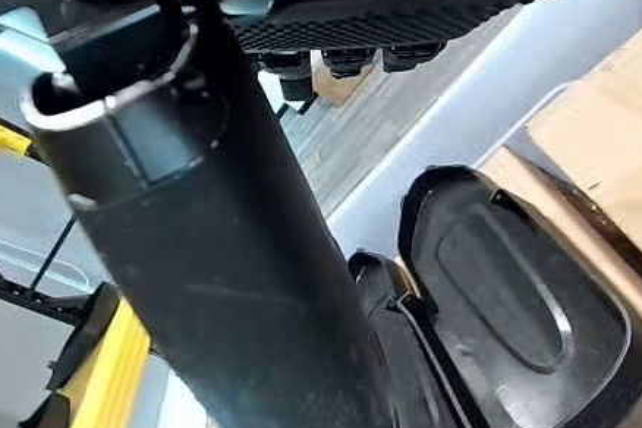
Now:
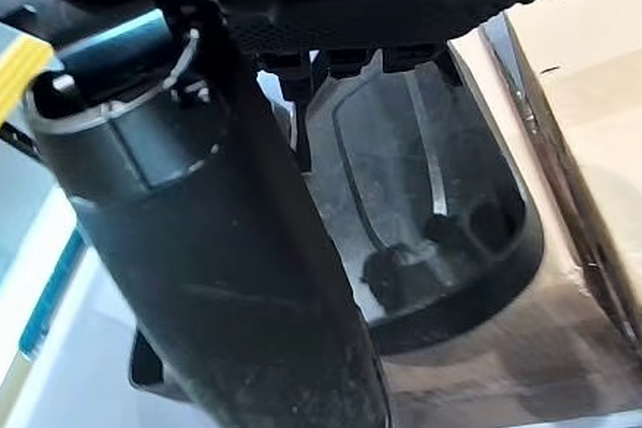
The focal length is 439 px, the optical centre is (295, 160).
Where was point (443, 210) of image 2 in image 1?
[566, 325]
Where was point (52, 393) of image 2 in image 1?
out of view
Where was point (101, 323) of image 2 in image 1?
out of view
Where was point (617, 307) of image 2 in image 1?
out of view
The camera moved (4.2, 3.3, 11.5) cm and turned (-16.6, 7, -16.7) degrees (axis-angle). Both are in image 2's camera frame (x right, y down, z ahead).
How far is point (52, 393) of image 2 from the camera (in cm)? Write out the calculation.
Match in image 1: out of view, so can't triangulate
Depth by eye ≈ 27.1 cm
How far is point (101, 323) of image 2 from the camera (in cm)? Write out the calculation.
Match in image 1: out of view, so can't triangulate
Depth by eye ≈ 31.1 cm
